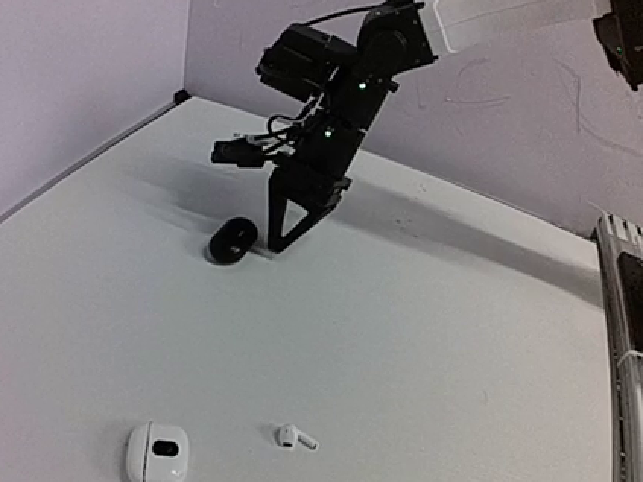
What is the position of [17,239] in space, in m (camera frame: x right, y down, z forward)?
(-0.335, -0.005, 0.505)

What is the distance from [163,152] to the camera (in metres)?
0.69

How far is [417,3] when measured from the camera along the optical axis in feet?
1.39

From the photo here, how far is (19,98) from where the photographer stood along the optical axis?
51.8cm

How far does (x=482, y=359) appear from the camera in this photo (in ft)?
1.62

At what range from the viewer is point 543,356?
1.683 feet

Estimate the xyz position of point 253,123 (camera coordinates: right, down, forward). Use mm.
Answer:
(-107, -186, 805)

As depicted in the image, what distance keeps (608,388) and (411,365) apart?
0.24 metres

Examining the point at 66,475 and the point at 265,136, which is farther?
the point at 265,136

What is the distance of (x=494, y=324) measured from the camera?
53.9cm

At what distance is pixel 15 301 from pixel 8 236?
0.352 ft

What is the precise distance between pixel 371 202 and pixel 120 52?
417 millimetres

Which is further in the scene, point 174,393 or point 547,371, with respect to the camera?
point 547,371

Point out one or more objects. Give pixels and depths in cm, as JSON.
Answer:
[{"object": "white earbud", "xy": [295, 438], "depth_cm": 38.4}, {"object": "white case", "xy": [157, 455], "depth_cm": 33.1}]

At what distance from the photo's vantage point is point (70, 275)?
479mm

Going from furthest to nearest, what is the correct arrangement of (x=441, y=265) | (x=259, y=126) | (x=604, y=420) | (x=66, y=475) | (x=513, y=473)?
(x=259, y=126), (x=441, y=265), (x=604, y=420), (x=513, y=473), (x=66, y=475)

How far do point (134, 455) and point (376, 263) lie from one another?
0.34 m

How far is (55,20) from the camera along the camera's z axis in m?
0.53
